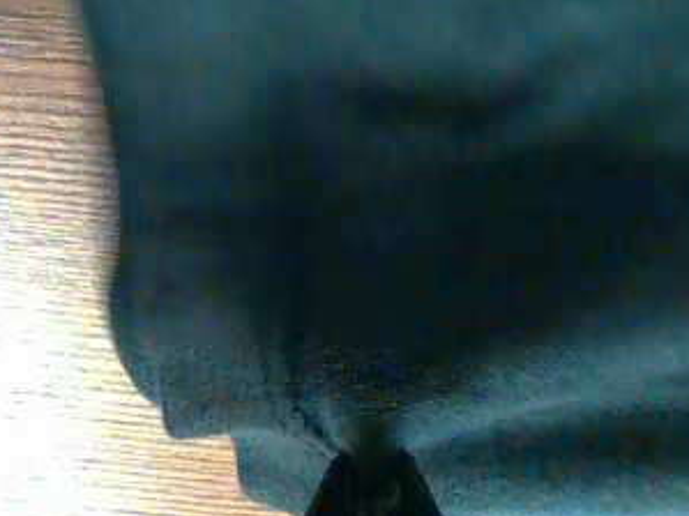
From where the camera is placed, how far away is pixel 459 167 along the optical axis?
0.127m

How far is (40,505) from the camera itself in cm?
15.6

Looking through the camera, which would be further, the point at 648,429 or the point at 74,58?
the point at 648,429

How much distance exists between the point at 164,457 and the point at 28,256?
0.047m

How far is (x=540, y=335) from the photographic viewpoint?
0.136 meters

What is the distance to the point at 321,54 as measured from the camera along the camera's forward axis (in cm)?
12.0

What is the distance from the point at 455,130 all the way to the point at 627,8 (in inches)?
1.31

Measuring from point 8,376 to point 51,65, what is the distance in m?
0.060

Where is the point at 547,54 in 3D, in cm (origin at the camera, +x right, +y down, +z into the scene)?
(3.3, -3.3, 11.8)

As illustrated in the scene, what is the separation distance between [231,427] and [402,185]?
5.8 centimetres

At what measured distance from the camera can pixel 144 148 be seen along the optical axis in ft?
0.416

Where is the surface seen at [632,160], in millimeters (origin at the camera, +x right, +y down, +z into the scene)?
(49, -17, 125)

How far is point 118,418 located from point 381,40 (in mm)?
87

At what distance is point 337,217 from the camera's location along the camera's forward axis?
0.131 meters

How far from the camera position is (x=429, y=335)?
0.138 meters

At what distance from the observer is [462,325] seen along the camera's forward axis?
5.39 inches

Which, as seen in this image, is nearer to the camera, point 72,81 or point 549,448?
point 72,81

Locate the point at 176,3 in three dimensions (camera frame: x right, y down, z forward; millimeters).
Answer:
(-26, -40, 117)

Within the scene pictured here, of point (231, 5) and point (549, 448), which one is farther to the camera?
point (549, 448)

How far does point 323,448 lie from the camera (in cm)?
14.6
